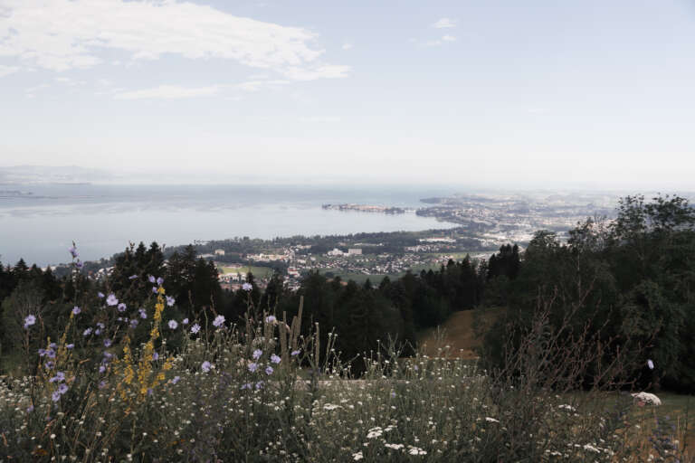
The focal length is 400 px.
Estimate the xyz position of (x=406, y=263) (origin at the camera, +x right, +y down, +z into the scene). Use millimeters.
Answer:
(8675, 4702, 59125)

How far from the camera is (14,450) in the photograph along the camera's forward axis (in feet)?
7.53

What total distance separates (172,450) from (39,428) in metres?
0.84

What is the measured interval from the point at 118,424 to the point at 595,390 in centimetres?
338

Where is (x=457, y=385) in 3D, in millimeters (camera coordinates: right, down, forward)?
(929, 1304, 3414)

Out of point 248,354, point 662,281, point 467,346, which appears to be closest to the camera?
point 248,354

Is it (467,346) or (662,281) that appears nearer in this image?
(662,281)

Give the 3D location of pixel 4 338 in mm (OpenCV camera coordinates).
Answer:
(-15434, 4832, 18203)

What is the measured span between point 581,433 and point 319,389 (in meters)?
1.94

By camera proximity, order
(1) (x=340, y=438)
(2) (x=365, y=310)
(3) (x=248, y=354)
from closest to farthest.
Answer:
(1) (x=340, y=438), (3) (x=248, y=354), (2) (x=365, y=310)

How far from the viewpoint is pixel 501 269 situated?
40438 mm

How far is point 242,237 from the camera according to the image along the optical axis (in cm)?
5919

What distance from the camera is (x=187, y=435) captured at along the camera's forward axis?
2.60m

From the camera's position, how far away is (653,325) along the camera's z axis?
12.1 m

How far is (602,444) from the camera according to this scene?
271cm

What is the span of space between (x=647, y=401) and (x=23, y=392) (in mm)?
5405

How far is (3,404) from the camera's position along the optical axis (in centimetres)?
298

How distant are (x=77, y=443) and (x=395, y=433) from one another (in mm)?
1960

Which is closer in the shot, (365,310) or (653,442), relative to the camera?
(653,442)

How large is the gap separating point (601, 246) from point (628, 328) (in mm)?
5196

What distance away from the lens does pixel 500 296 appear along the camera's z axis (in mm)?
19859

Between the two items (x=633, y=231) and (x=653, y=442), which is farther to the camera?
(x=633, y=231)

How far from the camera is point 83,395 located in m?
2.82
